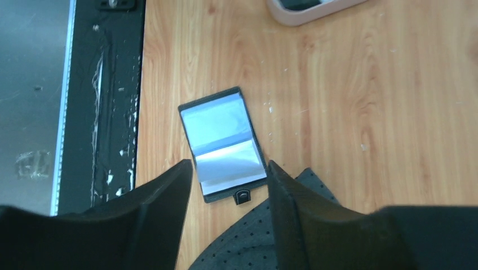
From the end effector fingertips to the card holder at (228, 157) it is 8.3 inches.
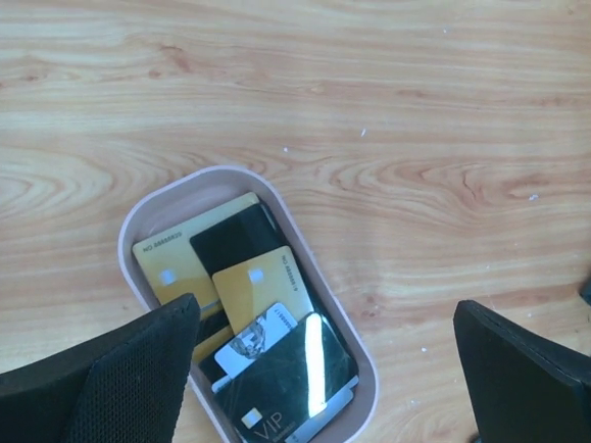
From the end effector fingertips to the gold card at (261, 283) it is 5.7 inches.
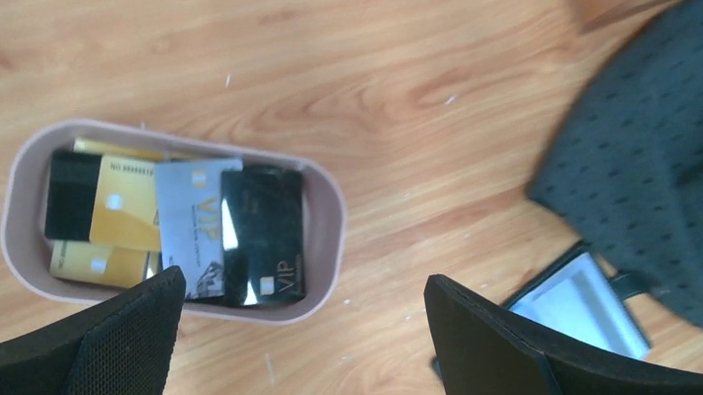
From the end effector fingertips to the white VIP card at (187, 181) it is 5.7 inches.
